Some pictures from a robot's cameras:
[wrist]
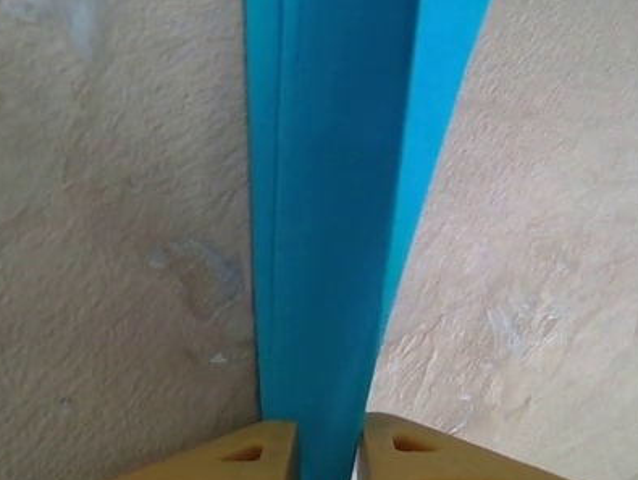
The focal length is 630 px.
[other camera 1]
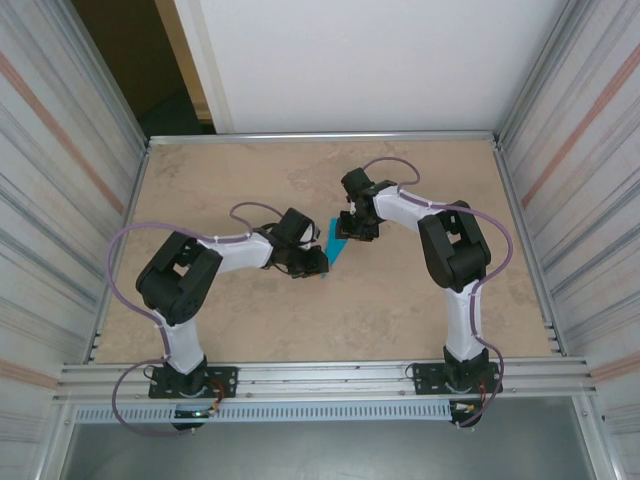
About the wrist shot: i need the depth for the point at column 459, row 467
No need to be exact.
7 centimetres

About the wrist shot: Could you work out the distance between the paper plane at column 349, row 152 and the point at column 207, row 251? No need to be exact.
2 centimetres

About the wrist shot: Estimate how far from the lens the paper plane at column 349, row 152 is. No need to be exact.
8 centimetres

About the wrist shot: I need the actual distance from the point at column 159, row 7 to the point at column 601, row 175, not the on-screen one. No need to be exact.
10 centimetres

